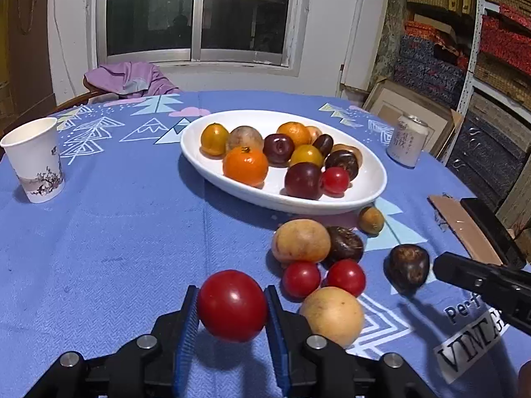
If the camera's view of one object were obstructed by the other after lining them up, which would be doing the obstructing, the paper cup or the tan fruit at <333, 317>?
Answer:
The tan fruit.
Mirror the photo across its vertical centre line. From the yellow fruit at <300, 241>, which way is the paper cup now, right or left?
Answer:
Right.
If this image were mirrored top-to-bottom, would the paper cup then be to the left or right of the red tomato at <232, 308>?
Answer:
Left.
